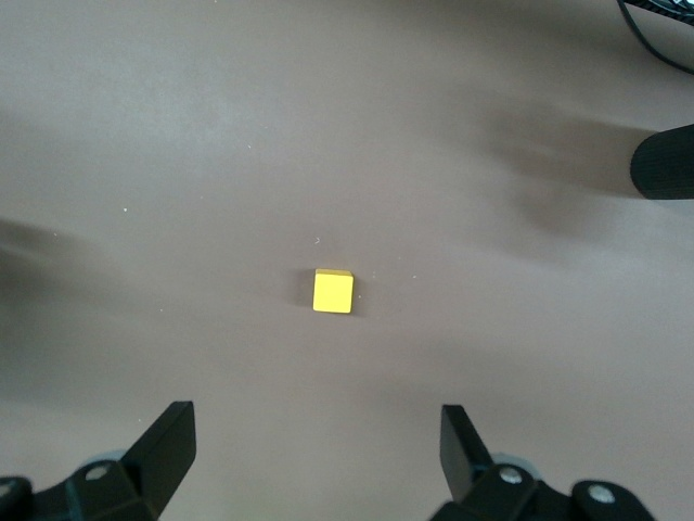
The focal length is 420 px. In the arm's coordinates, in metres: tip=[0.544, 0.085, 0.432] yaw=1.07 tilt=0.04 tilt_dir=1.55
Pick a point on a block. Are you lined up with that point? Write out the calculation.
Block: at (332, 292)
Where the gripper would land: (328, 279)
Gap right in the picture ≈ 0.004 m
Gap up in the picture ≈ -0.018 m
Picture right, in the arm's axes = (cos(yaw), sin(yaw)) = (cos(1.07), sin(1.07)) = (0.480, 0.877)
Picture up, in the arm's axes = (-sin(yaw), cos(yaw)) = (-0.877, 0.480)
Move = gap right * picture right + gap up * picture up = 0.004 * (0.480, 0.877) + (-0.018) * (-0.877, 0.480) = (0.018, -0.005) m
Goal = tip + move = (0.544, 0.085) + (0.018, -0.005) = (0.562, 0.080) m
Distance to move = sqrt(0.018^2 + (-0.005)^2) = 0.019 m
Lined up (within 0.02 m)? 0.019 < 0.02, so yes
